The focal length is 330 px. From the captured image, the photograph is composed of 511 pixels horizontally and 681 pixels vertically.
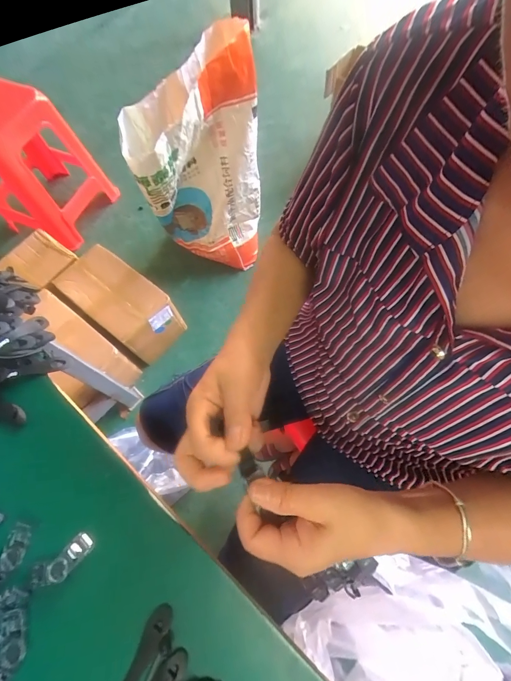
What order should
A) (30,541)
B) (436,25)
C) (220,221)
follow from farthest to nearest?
(220,221)
(30,541)
(436,25)

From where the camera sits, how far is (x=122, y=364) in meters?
1.061

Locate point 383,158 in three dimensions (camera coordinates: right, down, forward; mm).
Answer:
(85, -122, 218)

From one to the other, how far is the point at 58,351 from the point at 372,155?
794mm

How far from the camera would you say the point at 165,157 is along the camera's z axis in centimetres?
83.3

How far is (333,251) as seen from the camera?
0.285 m

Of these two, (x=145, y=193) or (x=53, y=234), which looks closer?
(x=145, y=193)

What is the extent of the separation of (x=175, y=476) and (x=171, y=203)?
0.854 metres

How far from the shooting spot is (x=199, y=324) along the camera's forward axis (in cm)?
127.7

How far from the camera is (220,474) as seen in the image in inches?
9.21

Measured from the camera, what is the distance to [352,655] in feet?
1.979

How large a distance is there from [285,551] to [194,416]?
4.47 inches

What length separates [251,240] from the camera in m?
1.274

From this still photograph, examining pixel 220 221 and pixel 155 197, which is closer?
pixel 155 197

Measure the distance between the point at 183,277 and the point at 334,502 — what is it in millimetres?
1239

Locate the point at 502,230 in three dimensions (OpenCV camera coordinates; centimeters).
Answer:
(13.4, -5.9, 17.7)

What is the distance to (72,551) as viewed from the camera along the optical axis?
0.296 meters

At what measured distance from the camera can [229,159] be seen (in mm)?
1016

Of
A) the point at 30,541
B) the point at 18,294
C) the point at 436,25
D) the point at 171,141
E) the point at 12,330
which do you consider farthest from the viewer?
the point at 171,141

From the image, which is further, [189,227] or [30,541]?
[189,227]

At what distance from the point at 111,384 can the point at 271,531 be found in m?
0.831

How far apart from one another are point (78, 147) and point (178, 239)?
80.9cm

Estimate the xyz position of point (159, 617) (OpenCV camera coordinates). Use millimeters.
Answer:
(-82, 236, 278)
